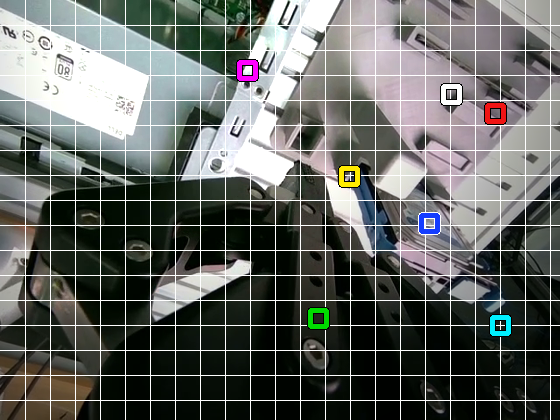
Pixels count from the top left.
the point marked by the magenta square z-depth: 0.171 metres
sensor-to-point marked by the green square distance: 0.073 metres
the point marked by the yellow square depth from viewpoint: 0.344 metres
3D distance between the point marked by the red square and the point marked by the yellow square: 0.161 metres
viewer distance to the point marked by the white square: 0.337 metres
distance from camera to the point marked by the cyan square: 1.748 metres
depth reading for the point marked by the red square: 0.345 metres
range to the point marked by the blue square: 0.298 metres
